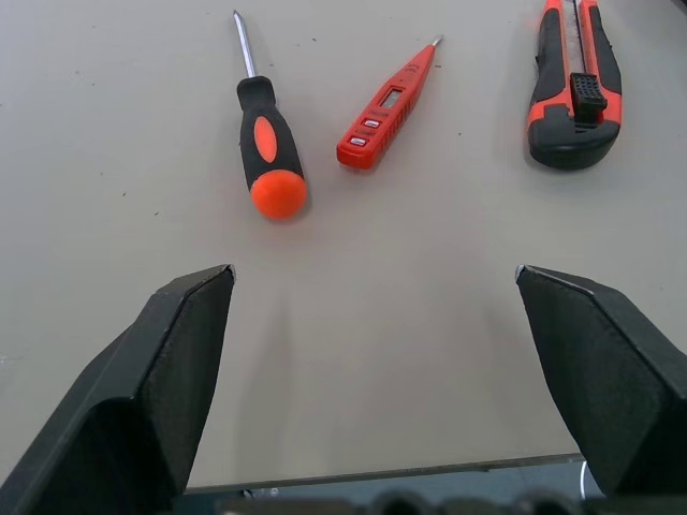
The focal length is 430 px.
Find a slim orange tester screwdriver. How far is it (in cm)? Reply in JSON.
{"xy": [363, 145], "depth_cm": 17.9}
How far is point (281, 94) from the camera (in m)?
0.214
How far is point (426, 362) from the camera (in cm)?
13.4
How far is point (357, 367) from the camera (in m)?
0.139
